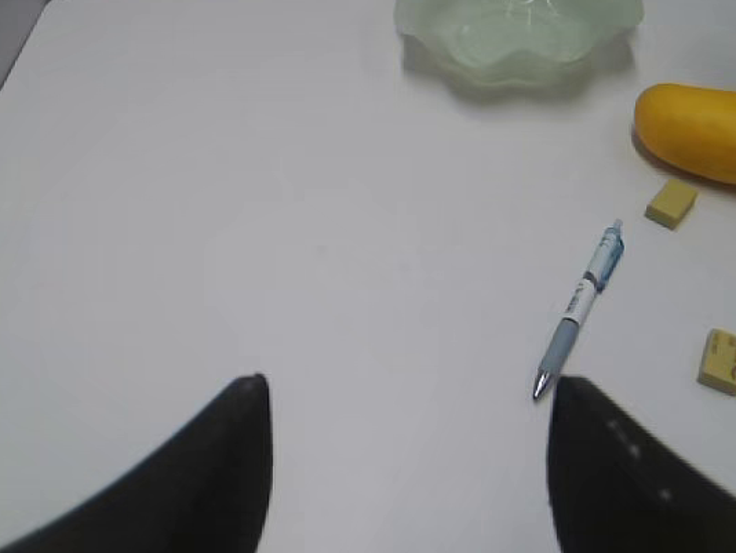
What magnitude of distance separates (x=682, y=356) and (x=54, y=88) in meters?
0.531

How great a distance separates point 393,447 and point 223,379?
108 mm

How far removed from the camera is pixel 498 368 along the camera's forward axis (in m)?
0.396

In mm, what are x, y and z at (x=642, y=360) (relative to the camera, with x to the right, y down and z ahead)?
(160, 49, 394)

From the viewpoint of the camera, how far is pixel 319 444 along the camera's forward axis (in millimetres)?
375

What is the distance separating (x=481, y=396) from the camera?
38.6 centimetres

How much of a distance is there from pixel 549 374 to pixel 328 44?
37.2 cm

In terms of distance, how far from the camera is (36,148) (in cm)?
54.0

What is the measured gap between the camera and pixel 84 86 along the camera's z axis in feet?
1.922

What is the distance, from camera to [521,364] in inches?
15.62

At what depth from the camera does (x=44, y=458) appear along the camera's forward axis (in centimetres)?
38.1

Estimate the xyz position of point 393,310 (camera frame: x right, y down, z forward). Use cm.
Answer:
(1.6, 2.2, 42.5)

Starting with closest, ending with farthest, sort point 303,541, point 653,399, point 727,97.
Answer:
point 303,541 → point 653,399 → point 727,97

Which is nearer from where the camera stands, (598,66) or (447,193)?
(447,193)

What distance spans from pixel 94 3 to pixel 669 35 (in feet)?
1.788

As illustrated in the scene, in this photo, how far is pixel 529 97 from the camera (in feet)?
1.795

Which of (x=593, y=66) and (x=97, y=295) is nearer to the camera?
(x=97, y=295)

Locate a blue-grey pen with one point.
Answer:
[580,310]
